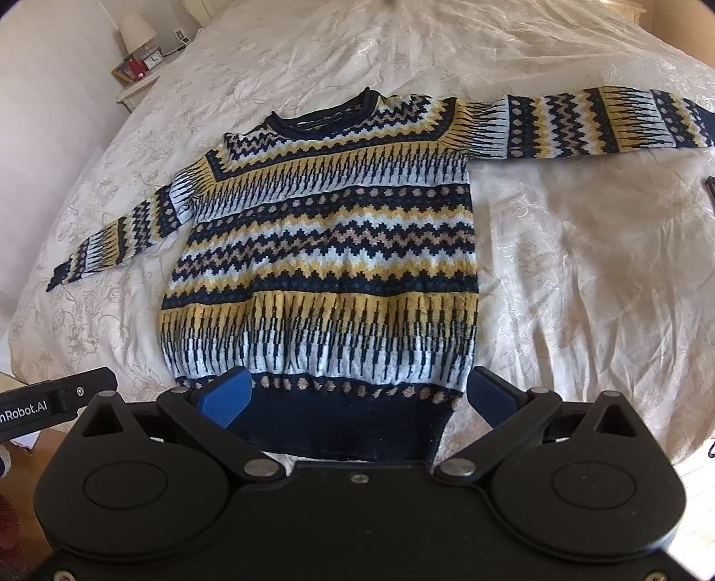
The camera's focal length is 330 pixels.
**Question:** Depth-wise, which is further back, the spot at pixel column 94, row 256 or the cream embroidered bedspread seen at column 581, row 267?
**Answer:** the spot at pixel column 94, row 256

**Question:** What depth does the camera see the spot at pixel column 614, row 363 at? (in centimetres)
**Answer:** about 23.2 cm

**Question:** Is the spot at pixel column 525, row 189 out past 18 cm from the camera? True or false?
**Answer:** true

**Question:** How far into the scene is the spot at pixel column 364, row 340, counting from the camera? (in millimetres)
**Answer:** about 302 mm

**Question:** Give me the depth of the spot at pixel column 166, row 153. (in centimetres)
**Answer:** about 56.5 cm

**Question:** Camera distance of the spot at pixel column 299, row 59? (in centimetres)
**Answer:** about 62.3 cm

